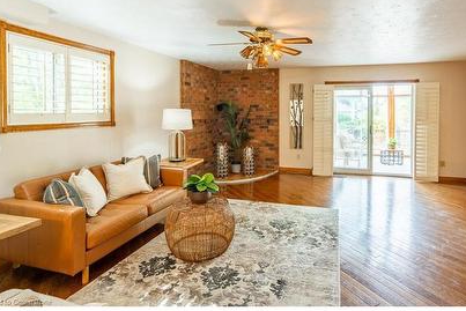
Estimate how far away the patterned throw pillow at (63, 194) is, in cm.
235.9
